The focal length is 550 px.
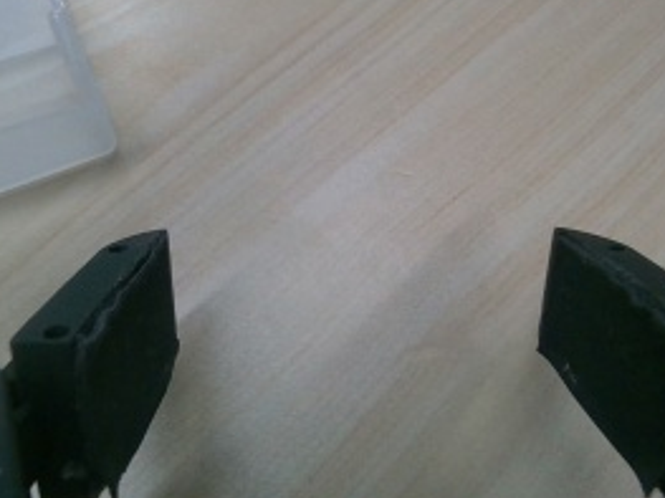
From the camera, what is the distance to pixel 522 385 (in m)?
0.120

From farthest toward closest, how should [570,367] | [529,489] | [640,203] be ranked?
[640,203] > [529,489] > [570,367]

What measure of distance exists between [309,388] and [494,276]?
0.164 feet

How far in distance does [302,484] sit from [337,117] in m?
0.088

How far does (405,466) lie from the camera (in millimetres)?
112

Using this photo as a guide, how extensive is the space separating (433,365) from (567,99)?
3.33 inches

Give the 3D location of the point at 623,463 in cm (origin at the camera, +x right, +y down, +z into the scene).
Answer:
(5.9, 4.4, 11.5)

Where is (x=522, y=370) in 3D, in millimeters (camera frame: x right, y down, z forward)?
(41, 26, 122)

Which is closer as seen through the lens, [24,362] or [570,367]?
[24,362]

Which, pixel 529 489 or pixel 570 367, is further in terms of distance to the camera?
pixel 529 489

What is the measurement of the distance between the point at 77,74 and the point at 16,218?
0.043 m

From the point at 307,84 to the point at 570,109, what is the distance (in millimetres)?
72

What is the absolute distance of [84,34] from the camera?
0.487 feet

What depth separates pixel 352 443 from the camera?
0.113m

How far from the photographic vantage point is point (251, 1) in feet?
0.518

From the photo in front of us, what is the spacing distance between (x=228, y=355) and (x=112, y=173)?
2.14 inches

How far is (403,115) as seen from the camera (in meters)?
0.146

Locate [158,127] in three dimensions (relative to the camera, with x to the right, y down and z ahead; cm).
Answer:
(-4.5, -3.1, 13.8)

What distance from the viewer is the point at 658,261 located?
134 mm

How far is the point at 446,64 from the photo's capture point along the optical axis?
15.4 centimetres

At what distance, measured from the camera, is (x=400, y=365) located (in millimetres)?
120

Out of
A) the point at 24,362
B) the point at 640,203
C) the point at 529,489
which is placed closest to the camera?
the point at 24,362
